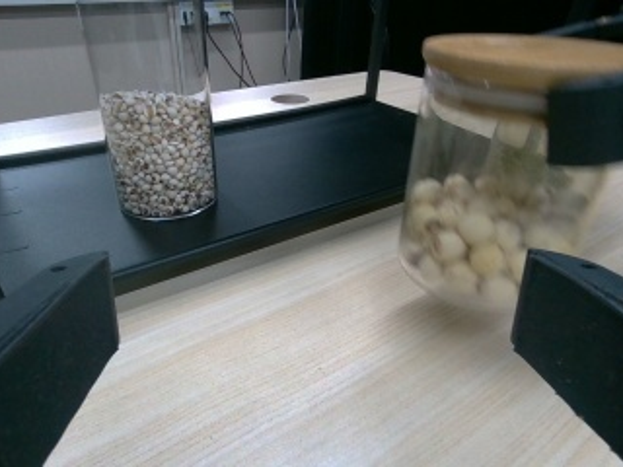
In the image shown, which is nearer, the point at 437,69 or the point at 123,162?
the point at 437,69

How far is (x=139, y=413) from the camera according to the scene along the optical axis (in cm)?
15.3

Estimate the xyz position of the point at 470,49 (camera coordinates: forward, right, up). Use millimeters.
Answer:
(168, 61, 71)

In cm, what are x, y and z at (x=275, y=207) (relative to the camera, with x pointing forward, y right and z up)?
(28.2, -2.5, 1.8)

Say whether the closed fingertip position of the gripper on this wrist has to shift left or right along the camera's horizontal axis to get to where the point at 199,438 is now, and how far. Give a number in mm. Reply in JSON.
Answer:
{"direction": "left", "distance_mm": 41}

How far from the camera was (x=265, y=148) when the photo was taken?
374 millimetres

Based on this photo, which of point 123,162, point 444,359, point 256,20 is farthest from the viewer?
point 256,20

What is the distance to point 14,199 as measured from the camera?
0.273 m

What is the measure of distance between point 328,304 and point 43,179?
0.237 m

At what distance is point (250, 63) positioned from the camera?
6.534 feet

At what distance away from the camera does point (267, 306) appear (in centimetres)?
21.0

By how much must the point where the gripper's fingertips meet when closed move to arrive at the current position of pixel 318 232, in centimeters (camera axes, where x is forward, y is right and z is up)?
(16.1, 0.3, 0.8)

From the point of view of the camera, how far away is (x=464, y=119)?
162mm

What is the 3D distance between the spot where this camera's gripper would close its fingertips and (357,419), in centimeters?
7.8

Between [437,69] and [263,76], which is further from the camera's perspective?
[263,76]

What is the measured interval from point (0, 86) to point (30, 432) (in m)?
1.797

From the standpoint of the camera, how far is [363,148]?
38.5 centimetres

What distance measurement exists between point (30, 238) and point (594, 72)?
0.277m

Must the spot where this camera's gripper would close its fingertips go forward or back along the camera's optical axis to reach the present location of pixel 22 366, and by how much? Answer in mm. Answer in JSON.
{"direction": "back", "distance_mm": 54}

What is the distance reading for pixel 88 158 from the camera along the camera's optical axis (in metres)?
0.339

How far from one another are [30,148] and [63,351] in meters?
0.391

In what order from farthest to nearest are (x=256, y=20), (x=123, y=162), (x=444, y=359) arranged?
(x=256, y=20) → (x=123, y=162) → (x=444, y=359)

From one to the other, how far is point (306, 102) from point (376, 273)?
376 millimetres

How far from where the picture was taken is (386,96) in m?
0.612

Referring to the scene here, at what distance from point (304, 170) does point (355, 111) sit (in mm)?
182

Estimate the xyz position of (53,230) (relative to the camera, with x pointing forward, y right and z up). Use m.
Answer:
(0.243, -0.155, 0.002)

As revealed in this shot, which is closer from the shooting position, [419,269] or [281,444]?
[281,444]
